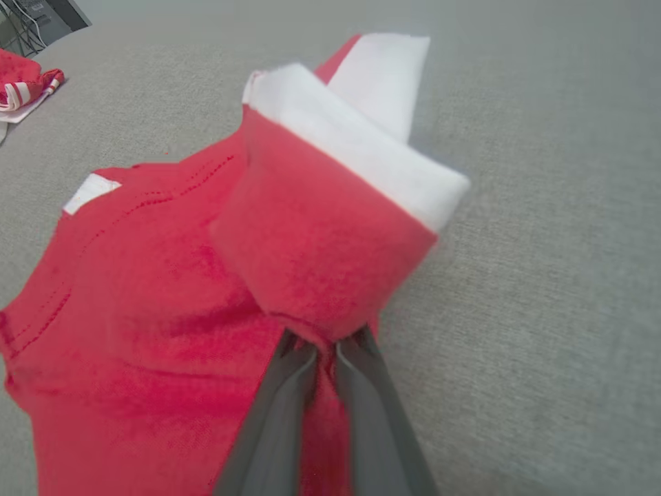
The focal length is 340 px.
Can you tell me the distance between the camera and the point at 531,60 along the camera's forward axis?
8.57 inches

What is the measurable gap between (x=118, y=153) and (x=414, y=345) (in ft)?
0.770

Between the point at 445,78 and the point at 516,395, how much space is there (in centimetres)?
18.8

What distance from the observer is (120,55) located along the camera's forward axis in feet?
1.142

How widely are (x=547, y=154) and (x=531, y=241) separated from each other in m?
0.054

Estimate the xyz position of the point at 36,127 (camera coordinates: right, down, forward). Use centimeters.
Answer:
(-26.5, -10.9, 29.2)

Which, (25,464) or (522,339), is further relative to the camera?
(25,464)

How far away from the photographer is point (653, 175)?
0.499 ft

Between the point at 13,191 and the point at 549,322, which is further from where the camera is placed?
the point at 13,191

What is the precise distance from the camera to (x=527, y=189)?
0.158 m

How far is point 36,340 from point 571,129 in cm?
28.2

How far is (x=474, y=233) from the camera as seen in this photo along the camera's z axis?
150mm

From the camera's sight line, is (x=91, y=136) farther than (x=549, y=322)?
Yes

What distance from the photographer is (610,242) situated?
138mm

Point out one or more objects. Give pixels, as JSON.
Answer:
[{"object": "garment", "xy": [156, 311]}]

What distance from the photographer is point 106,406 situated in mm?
132

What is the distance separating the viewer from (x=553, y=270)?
13.6 cm

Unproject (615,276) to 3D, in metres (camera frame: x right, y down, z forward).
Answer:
(0.109, 0.011, 0.130)
